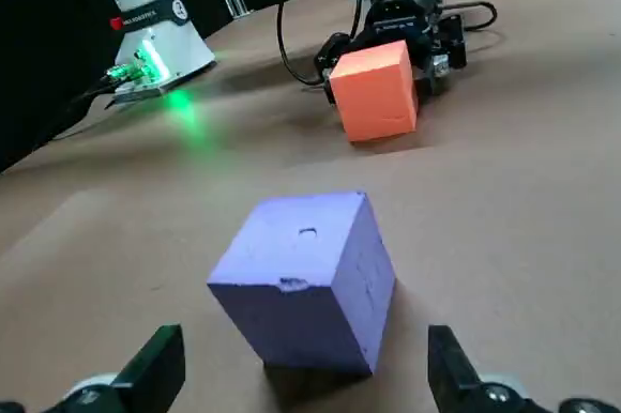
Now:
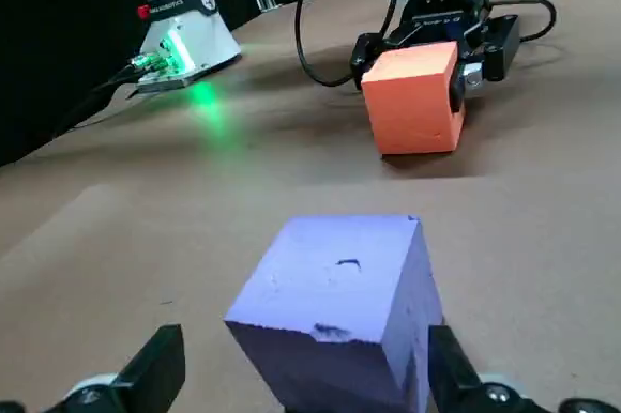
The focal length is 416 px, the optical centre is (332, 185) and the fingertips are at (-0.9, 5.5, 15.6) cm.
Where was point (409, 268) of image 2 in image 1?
[357, 231]
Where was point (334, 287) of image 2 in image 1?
[295, 249]
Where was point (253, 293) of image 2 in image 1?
[230, 260]
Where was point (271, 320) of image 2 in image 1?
[245, 279]
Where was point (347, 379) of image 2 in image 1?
[309, 324]
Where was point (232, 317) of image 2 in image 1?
[214, 280]
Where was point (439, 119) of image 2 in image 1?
[398, 105]
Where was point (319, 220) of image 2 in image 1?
[284, 199]
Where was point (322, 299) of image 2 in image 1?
[286, 259]
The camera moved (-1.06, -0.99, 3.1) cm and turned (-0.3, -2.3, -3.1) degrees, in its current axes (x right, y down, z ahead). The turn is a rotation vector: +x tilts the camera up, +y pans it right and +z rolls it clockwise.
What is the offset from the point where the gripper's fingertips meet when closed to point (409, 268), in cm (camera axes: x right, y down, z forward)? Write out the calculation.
Match in image 1: (357, 231)
Lens distortion: small
With the camera's turn undone = (357, 231) rotated by (0.3, 2.3, 3.1) degrees = (371, 231)
Parallax in x = 371 − 409 = -38 px
Pixels from centre = 371 − 332 = 39 px
Depth = (focal length × move right − pixels from centre × move ahead) ÷ parallax = (416 × (-1.06) − 39 × 3.1) ÷ (-38) = (-440.96 − 120.9) ÷ (-38) = -561.86 ÷ (-38) = 14.8 cm
Right of the camera = (x − centre x) × depth ÷ focal length = (409 − 332) × 14.8 ÷ 416 = 2.7 cm
Down from the camera = (y − centre y) × depth ÷ focal length = (268 − 185) × 14.8 ÷ 416 = 3.0 cm
Offset = (right, down, depth) − fingertips = (2.7, 3.0, 14.8) − (-0.9, 5.5, 15.6) = (3.6, -2.5, -0.8) cm
Between the fingers? no
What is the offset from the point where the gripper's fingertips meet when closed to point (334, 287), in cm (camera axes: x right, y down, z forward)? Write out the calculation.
Match in image 1: (295, 249)
Lens distortion: small
With the camera's turn undone = (295, 249) rotated by (0.3, 2.3, 3.1) degrees = (308, 245)
Parallax in y = 245 − 287 = -42 px
Pixels from centre = 245 − 185 = 60 px
Depth = (focal length × move down − pixels from centre × move ahead) ÷ parallax = (416 × (-0.99) − 60 × 3.1) ÷ (-42) = (-411.84 − 186) ÷ (-42) = -597.84 ÷ (-42) = 14.2 cm
Right of the camera = (x − centre x) × depth ÷ focal length = (334 − 332) × 14.2 ÷ 416 = 0.1 cm
Down from the camera = (y − centre y) × depth ÷ focal length = (287 − 185) × 14.2 ÷ 416 = 3.5 cm
Offset = (right, down, depth) − fingertips = (0.1, 3.5, 14.2) − (-0.9, 5.5, 15.6) = (1.0, -2.0, -1.4) cm
Between the fingers? no
